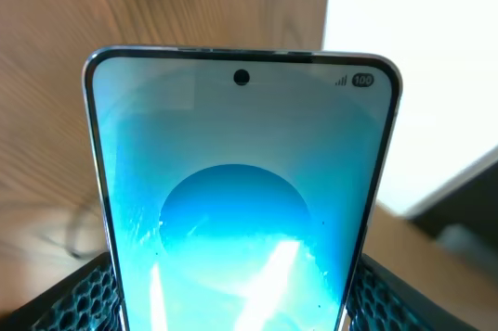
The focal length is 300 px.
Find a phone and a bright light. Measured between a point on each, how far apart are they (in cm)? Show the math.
Phone: pixel (241, 134), depth ~ 7.1 cm
Bright light: pixel (268, 285), depth ~ 8.8 cm
Offset in the image plane ~ 4.3 cm
Depth offset = 8.8 - 7.1 = 1.7 cm
Total distance = sqrt(offset in the image plane**2 + depth offset**2) = sqrt(4.3**2 + 1.7**2) = 4.6 cm
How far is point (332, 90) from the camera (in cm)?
6.6
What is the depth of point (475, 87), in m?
0.453
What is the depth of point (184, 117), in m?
0.070
